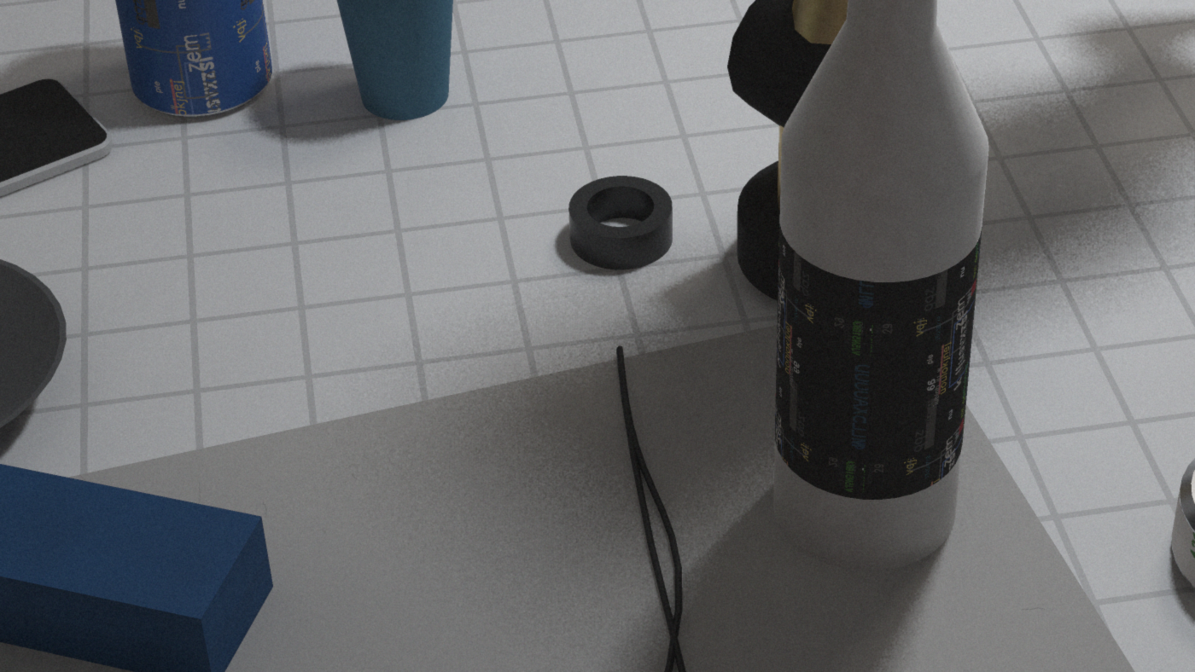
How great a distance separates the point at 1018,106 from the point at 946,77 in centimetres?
38.8

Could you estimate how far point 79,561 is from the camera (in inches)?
36.86

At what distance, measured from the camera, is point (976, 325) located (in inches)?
43.10

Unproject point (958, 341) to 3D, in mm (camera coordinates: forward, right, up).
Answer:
(914, 137, -2)

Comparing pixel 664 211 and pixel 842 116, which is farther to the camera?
pixel 664 211

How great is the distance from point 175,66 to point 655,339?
30.3cm

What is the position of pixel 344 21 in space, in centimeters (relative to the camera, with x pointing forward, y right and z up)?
(120.7, -12.7, 15.8)

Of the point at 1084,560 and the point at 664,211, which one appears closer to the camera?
the point at 1084,560

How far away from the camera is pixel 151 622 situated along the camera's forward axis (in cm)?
92.1

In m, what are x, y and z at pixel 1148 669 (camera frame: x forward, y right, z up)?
(0.932, 0.214, -0.129)

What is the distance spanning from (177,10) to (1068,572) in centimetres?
52.6

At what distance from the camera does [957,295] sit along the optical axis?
2.942 feet

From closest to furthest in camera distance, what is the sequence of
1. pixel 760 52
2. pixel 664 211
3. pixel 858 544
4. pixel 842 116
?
pixel 842 116 < pixel 858 544 < pixel 760 52 < pixel 664 211

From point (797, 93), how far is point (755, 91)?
29 millimetres

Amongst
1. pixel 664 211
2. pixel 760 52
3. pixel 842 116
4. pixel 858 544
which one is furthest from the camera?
pixel 664 211

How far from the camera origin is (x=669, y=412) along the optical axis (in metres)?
1.05

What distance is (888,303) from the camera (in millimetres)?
885

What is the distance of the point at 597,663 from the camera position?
0.94 m

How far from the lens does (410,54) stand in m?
1.21

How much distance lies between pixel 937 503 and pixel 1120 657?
0.307ft

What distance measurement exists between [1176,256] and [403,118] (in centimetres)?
39.4

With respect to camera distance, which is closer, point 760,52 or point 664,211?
point 760,52

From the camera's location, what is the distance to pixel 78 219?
1178 millimetres
